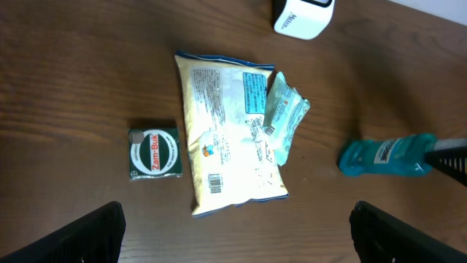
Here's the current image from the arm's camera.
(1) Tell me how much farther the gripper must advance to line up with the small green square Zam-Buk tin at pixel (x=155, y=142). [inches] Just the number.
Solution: 7.4
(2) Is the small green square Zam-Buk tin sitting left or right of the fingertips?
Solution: left
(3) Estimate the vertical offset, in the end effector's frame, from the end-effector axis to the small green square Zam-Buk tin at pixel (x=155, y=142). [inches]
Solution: down 2.7
